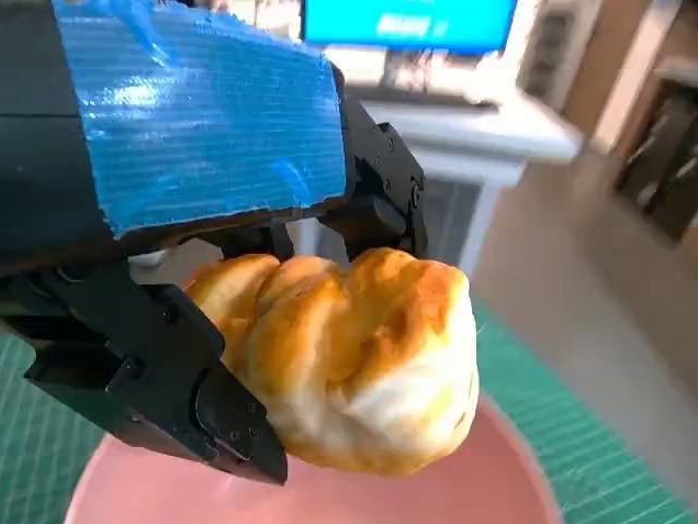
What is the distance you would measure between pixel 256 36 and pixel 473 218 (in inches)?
42.59

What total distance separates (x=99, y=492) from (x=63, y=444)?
0.153 metres

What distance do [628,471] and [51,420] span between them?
0.409m

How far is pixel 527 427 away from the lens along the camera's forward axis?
331mm

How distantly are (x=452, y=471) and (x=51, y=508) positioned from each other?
9.10 inches

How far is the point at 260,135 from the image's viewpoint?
68 millimetres

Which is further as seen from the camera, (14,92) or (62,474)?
(62,474)

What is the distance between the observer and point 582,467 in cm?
30.5

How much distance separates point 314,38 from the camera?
3.065ft

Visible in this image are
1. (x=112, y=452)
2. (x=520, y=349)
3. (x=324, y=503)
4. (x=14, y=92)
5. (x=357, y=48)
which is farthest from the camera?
(x=357, y=48)

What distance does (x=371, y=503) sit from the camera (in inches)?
9.86

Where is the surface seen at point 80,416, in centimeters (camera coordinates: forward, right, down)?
(29.8, -18.9, 10.9)

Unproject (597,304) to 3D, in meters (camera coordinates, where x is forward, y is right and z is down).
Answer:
(1.772, 1.030, 0.178)

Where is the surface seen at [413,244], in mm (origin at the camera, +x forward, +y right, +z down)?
(132, 20, -5)

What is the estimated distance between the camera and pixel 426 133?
0.918 meters

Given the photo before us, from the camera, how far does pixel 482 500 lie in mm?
212

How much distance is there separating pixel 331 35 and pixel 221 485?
0.947m

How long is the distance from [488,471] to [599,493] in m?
0.134

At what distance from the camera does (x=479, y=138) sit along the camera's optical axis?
90.5cm

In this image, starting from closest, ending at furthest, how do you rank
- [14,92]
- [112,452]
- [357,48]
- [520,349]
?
[14,92], [112,452], [520,349], [357,48]

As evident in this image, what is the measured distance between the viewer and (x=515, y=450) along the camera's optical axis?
0.204m

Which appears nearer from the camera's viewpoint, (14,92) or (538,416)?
(14,92)

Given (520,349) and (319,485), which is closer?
(319,485)
